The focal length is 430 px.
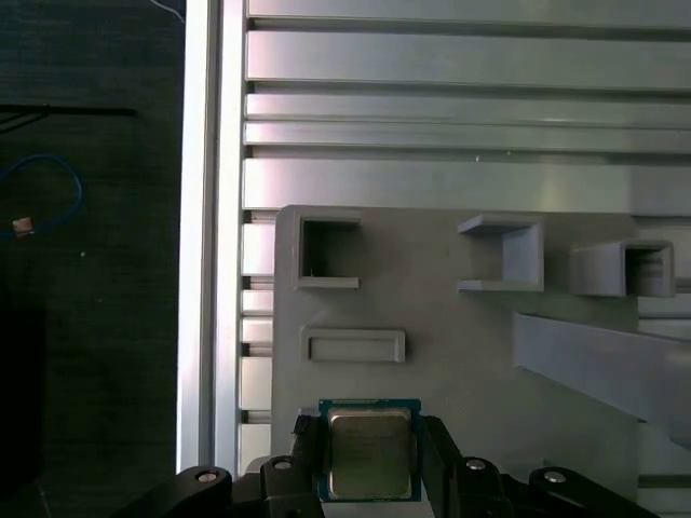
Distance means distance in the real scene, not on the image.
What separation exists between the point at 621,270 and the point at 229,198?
0.219 metres

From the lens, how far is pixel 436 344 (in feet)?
0.823

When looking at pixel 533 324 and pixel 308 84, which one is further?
pixel 308 84

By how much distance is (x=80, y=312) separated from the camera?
109.7cm

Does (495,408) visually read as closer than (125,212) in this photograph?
Yes

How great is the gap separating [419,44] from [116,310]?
42.70 inches

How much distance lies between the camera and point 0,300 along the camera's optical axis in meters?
1.091

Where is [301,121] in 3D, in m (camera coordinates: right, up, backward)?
(-0.027, 0.087, -0.261)

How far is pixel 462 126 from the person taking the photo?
263mm

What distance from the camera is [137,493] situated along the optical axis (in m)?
1.095

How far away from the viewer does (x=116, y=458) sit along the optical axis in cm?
109.1

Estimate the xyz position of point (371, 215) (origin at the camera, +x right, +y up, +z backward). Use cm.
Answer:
(1.5, 2.9, -25.3)

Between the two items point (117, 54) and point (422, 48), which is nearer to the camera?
point (422, 48)

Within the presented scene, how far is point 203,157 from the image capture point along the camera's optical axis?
0.846ft

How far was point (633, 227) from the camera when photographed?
258mm

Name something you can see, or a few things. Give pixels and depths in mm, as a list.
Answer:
- grey fixture plate (464, 357): 251 mm
- cpu (369, 451): 145 mm

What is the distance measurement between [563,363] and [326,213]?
0.443ft

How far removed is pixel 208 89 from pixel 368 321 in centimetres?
17.1
